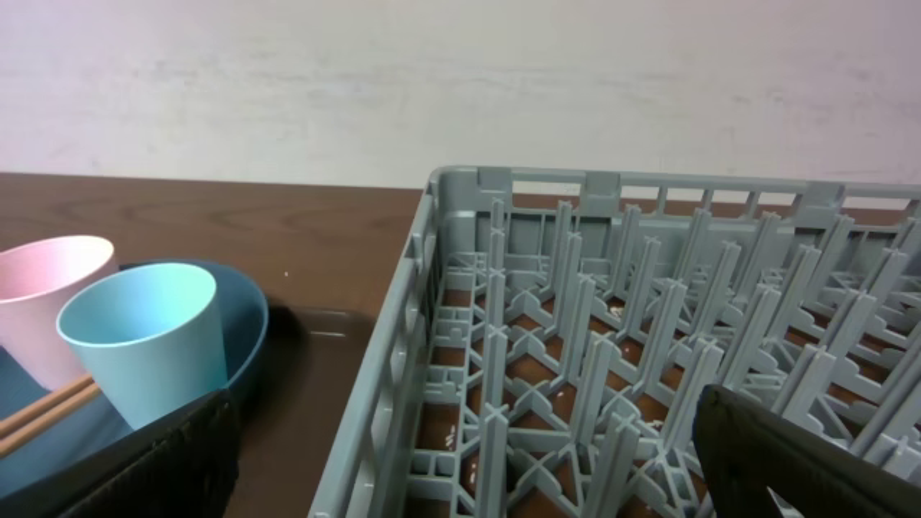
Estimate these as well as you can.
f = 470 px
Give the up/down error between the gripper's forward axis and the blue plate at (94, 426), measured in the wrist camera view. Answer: down 14.3 centimeters
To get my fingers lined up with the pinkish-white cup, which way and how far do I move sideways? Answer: left 27.5 centimeters
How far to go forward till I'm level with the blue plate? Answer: roughly 14.3 centimeters
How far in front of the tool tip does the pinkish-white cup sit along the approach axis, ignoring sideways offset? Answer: roughly 20.7 centimeters
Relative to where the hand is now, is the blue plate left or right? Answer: left
